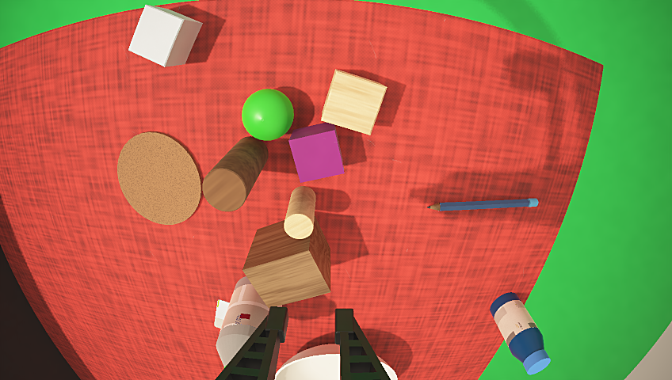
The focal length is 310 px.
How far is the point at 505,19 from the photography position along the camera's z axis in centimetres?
92.5

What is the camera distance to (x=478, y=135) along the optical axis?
0.26m

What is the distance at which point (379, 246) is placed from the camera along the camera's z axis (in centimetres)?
30.5

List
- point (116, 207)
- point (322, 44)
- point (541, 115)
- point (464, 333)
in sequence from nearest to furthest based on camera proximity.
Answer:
point (322, 44) < point (541, 115) < point (116, 207) < point (464, 333)

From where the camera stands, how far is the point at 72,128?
0.24 metres

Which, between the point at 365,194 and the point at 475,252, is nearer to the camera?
the point at 365,194

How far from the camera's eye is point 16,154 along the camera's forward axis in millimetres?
248

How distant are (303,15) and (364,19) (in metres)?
0.05

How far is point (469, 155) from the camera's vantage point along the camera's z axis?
10.51 inches

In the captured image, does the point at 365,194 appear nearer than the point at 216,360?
Yes

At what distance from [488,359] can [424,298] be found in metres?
0.21

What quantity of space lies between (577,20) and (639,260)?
183.6cm

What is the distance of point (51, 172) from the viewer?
26.1 cm

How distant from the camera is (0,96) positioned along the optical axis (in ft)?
0.71

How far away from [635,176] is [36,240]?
91.55 inches

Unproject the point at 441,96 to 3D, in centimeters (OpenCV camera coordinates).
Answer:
(8.9, -7.8, 24.5)

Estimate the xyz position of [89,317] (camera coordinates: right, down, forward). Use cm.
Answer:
(-39.4, 20.5, 36.2)
